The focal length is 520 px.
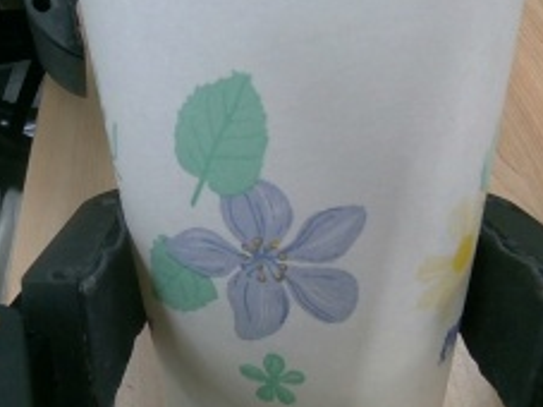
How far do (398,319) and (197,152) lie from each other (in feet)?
0.119

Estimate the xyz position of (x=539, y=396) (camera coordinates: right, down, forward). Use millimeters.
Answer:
(36, 26, 72)

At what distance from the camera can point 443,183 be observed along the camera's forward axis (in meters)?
0.066

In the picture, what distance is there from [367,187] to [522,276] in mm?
28

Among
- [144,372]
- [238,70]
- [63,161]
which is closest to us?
[238,70]

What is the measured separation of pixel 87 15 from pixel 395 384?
69mm

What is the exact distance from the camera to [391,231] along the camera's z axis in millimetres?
67

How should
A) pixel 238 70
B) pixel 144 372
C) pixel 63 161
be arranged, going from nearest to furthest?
pixel 238 70 < pixel 144 372 < pixel 63 161

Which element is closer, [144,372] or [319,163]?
[319,163]

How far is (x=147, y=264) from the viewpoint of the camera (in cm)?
7.8

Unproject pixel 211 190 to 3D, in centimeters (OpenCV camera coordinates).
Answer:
(-0.8, -0.2, 6.5)

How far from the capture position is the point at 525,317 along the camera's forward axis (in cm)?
7.3

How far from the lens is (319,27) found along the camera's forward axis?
55 millimetres

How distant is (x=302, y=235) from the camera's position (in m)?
0.066

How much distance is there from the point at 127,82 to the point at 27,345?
36mm

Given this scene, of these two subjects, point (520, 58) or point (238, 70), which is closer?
point (238, 70)

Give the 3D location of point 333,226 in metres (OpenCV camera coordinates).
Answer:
(0.008, 0.003, 0.065)

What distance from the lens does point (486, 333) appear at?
3.27 inches

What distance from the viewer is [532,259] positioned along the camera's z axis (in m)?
0.073

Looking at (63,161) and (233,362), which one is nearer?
(233,362)

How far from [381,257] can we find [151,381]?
6.84 inches

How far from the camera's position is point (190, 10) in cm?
5.6
